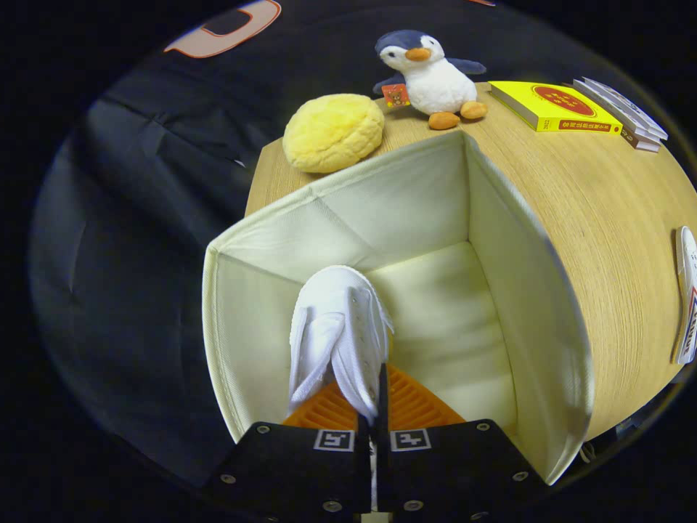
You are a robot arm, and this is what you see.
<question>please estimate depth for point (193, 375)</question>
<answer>Close to 19.9 inches.</answer>
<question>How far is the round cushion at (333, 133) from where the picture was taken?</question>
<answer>The depth is 10.7 inches.</answer>
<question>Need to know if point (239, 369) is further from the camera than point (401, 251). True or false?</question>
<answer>False.</answer>
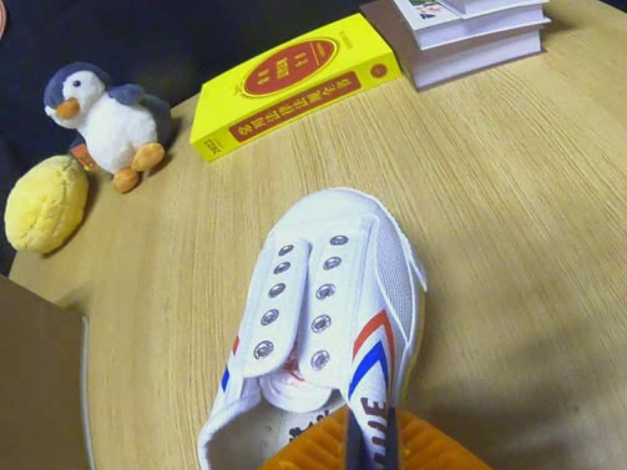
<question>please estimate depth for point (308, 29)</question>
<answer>Close to 25.6 inches.</answer>
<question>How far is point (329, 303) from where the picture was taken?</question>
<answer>The depth is 6.7 inches.</answer>
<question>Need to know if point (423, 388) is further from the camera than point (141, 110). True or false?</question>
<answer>False.</answer>
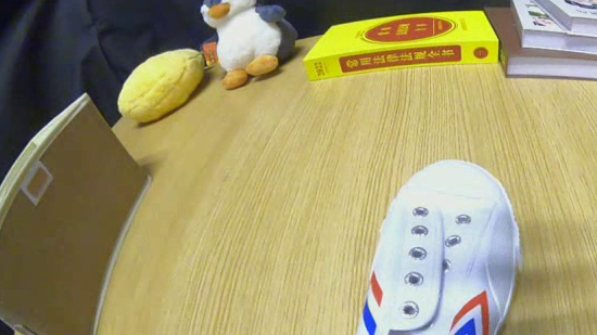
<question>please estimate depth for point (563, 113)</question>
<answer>Close to 11.7 inches.</answer>
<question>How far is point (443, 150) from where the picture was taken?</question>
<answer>The depth is 12.1 inches.</answer>
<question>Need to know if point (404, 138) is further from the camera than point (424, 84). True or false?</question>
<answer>False.</answer>
